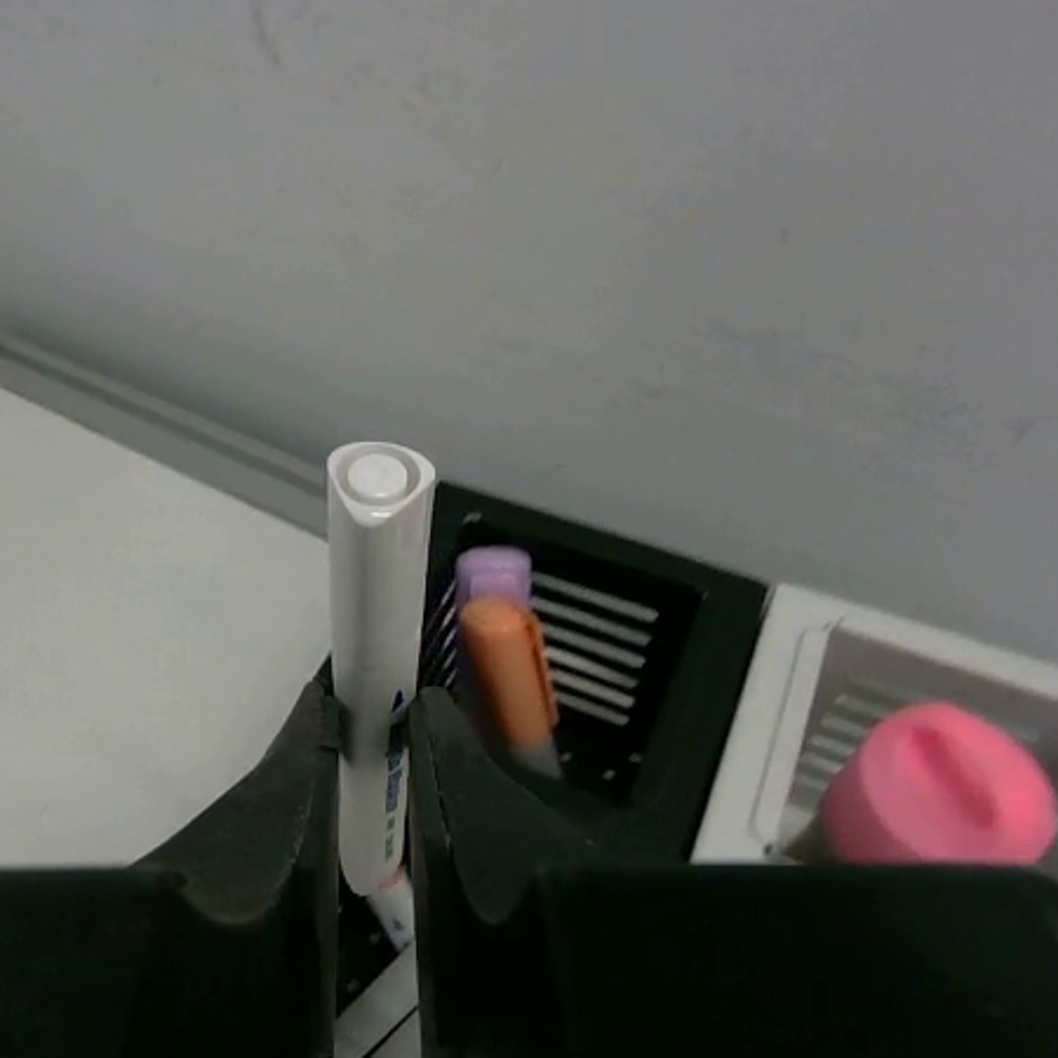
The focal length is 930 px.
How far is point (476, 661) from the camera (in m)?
0.268
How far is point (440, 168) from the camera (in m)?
0.372
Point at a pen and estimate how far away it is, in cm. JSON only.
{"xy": [506, 645], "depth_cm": 26.2}
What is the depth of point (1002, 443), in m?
0.318
